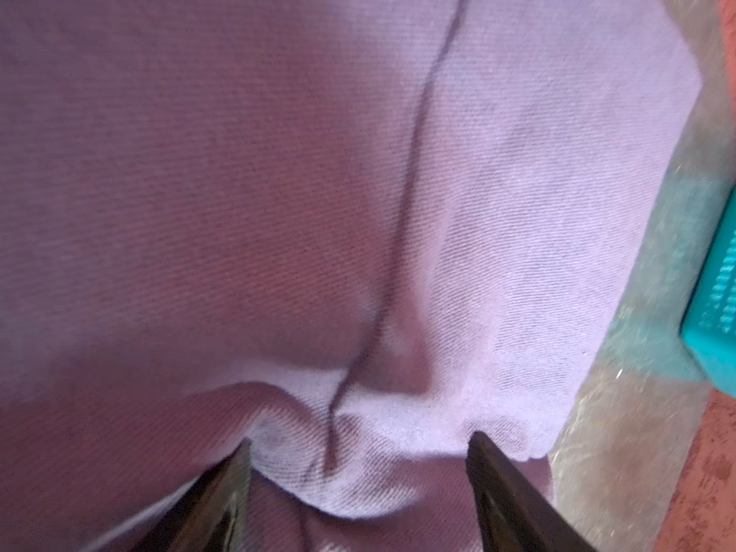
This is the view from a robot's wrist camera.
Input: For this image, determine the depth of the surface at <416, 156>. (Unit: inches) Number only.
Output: 3.8
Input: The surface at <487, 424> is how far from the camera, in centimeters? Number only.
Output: 14.4
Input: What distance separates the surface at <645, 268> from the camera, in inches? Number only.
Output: 11.0
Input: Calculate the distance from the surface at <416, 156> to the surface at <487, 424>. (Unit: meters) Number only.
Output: 0.117
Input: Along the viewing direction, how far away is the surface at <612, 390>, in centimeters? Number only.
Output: 29.1
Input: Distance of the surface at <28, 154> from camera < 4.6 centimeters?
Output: Nope
